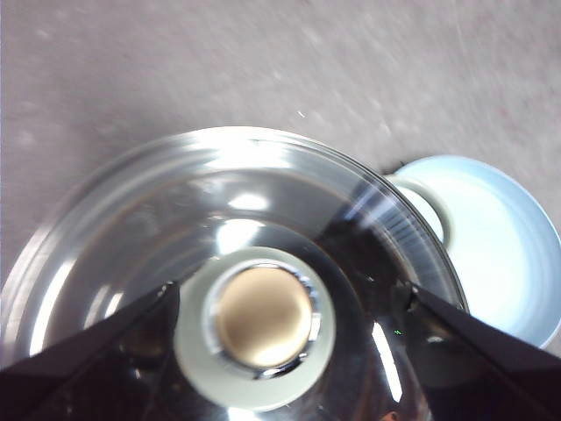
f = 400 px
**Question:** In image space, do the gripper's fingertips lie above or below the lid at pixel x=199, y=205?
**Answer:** below

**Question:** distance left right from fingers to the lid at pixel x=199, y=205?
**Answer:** left 5.9 centimeters

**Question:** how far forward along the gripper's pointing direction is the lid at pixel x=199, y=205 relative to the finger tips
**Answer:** approximately 13.6 centimeters

